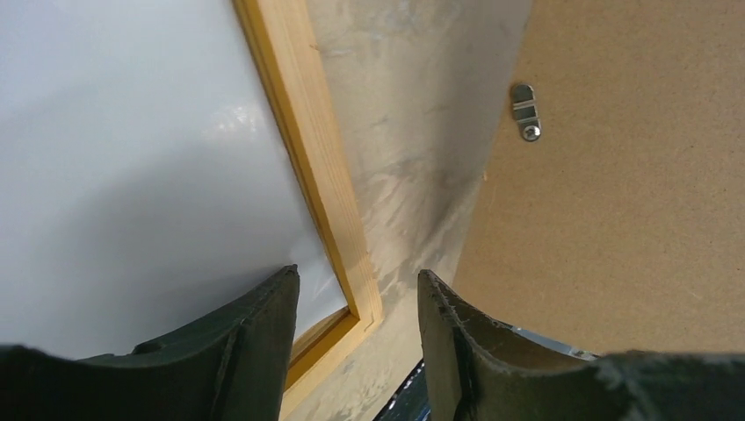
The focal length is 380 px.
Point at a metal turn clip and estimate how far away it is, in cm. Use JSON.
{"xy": [525, 111], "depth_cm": 23.4}
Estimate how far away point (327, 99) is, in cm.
13.5
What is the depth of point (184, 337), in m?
0.08
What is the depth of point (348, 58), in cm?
14.4
